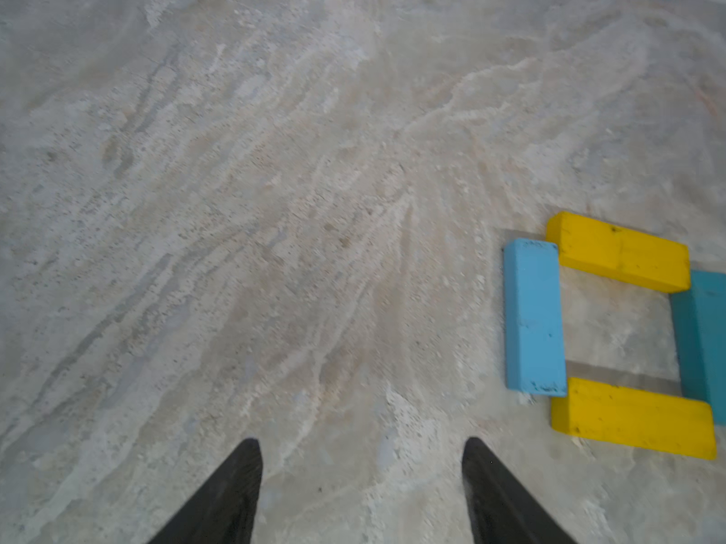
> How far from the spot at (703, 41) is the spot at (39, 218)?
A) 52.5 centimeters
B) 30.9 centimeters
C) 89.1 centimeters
A
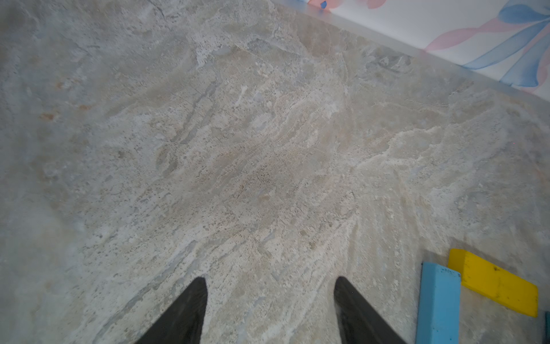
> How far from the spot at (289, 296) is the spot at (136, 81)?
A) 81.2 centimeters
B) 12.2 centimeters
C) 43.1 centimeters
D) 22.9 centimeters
D
